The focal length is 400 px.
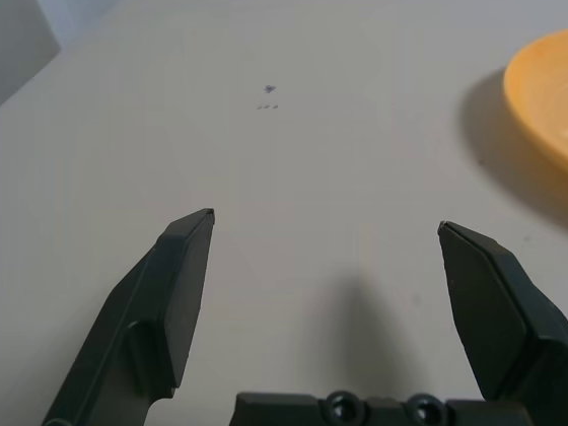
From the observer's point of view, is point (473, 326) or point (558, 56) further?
point (558, 56)

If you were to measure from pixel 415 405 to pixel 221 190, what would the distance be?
0.530ft

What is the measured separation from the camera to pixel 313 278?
0.535 ft

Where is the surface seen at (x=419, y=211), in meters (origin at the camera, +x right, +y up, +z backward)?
(0.060, 0.001, -0.177)

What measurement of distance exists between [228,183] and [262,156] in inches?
1.00

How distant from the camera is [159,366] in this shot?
8.5cm

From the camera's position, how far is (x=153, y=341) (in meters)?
0.08

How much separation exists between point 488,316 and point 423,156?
0.12 m

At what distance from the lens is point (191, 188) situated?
21.3 cm

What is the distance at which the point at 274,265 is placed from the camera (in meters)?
0.17

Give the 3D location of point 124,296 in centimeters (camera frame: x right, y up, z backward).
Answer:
(-3.3, -1.7, -8.4)

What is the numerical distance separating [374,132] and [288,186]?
60 millimetres

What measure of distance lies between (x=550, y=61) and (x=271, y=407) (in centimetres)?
26.3

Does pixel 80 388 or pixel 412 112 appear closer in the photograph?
pixel 80 388

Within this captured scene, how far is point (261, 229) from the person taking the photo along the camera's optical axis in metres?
0.18

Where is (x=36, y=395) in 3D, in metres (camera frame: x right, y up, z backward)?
(-0.090, -0.066, -0.147)

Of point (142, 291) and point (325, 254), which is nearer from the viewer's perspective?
point (142, 291)

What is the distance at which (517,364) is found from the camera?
3.17 inches

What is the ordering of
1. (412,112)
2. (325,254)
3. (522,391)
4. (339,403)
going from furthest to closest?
(412,112), (325,254), (522,391), (339,403)

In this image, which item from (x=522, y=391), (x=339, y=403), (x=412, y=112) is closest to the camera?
(x=339, y=403)

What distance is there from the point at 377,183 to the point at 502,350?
4.59 inches

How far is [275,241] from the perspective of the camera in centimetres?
17.8

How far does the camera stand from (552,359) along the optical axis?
7.6 centimetres
